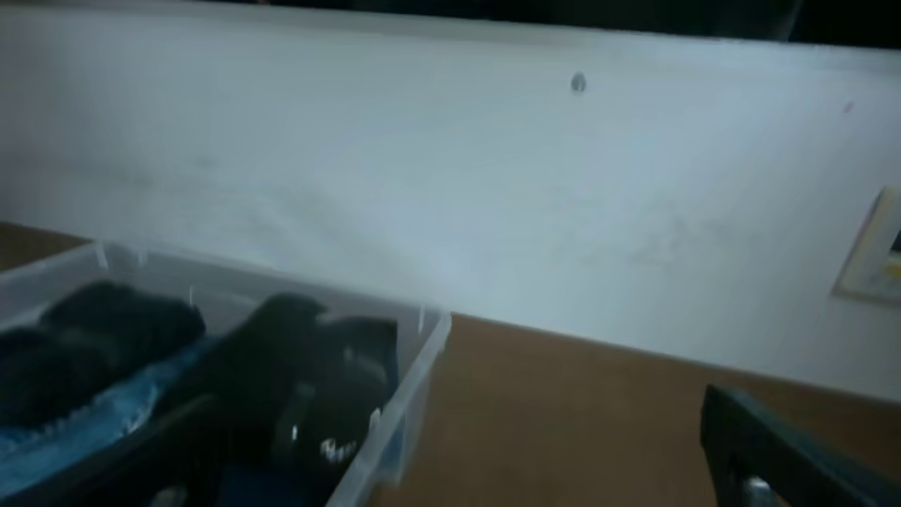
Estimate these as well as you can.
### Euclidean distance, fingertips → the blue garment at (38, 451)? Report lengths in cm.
31.1 centimetres from the fingertips.

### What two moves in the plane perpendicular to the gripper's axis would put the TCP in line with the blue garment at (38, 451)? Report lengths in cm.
Go 24.4 centimetres to the left and 14.9 centimetres down.

